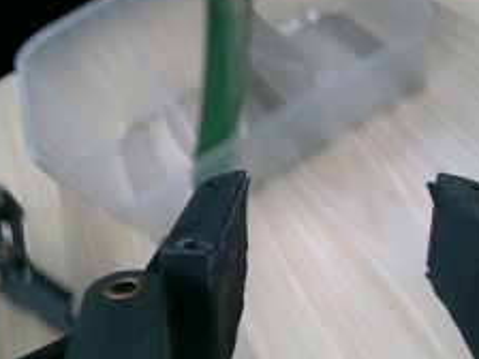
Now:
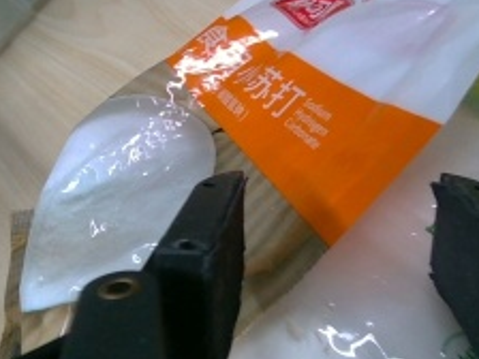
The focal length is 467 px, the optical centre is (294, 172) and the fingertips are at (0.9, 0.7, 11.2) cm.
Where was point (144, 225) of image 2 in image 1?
out of view
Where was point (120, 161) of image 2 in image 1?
out of view
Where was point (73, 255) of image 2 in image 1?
out of view
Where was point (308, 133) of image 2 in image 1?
out of view
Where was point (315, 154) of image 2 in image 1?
out of view
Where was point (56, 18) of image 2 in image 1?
[321, 180]
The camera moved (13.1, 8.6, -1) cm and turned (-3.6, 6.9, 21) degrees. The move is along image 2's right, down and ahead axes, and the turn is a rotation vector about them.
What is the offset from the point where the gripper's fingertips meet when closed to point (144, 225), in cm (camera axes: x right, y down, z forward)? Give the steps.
Same point in image 1: out of view, so can't triangulate
Depth ≈ 13.8 cm
Right of the camera = (x − centre x) × depth ÷ focal length = (144 − 294) × 13.8 ÷ 467 = -4.4 cm
Down from the camera = (y − centre y) × depth ÷ focal length = (225 − 172) × 13.8 ÷ 467 = 1.6 cm
Offset = (right, down, depth) − fingertips = (-4.4, 1.6, 13.8) − (0.9, 0.7, 11.2) = (-5.3, 0.9, 2.6) cm
Is that point where the fingertips would close? no
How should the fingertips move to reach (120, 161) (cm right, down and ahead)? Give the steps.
Same point in image 1: out of view, so can't triangulate
Depth ≈ 16.0 cm
Right of the camera = (x − centre x) × depth ÷ focal length = (120 − 294) × 16.0 ÷ 467 = -6.0 cm
Down from the camera = (y − centre y) × depth ÷ focal length = (161 − 172) × 16.0 ÷ 467 = -0.4 cm
Offset = (right, down, depth) − fingertips = (-6.0, -0.4, 16.0) − (0.9, 0.7, 11.2) = (-6.9, -1.1, 4.8) cm
Is that point where the fingertips would close? no
